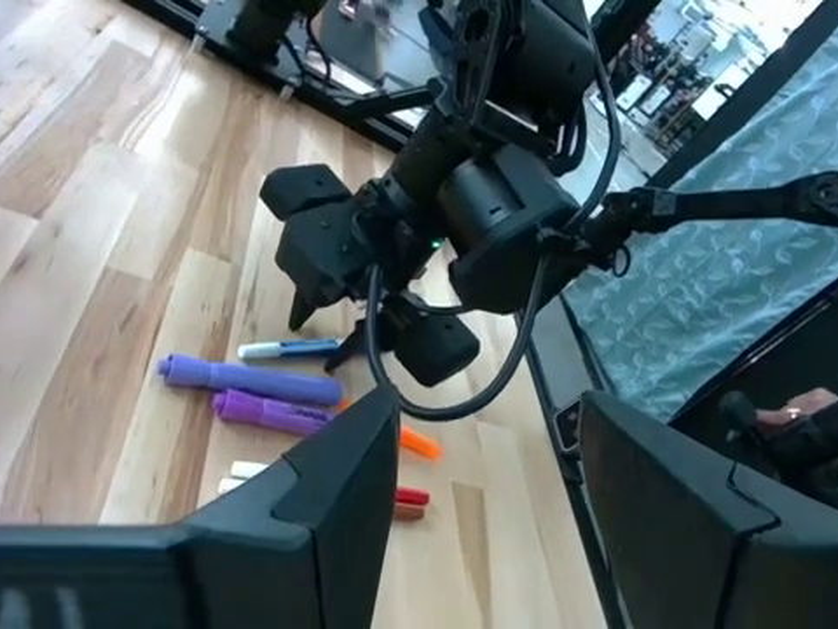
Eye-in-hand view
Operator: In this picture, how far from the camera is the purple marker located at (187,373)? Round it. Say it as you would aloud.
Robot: thirty-four centimetres
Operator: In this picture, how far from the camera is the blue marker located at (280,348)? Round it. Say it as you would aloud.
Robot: forty-one centimetres
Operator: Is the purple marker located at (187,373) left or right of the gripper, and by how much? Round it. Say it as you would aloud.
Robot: left by seventeen centimetres
